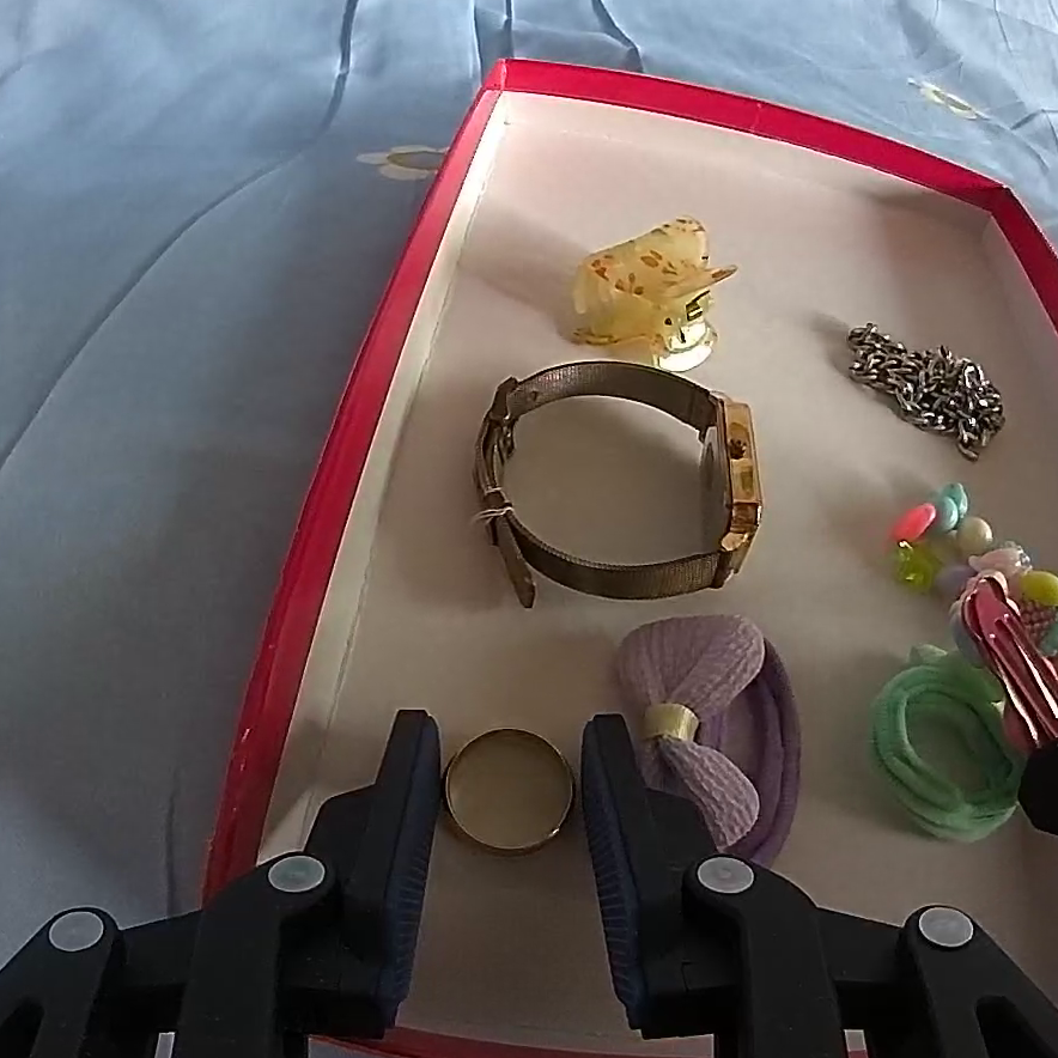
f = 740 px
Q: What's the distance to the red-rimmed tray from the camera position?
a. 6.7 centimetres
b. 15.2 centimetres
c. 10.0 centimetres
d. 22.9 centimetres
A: d. 22.9 centimetres
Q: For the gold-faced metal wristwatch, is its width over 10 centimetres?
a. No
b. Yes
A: a. No
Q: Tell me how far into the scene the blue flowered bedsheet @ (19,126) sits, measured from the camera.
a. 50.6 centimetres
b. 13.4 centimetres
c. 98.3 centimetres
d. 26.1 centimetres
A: d. 26.1 centimetres
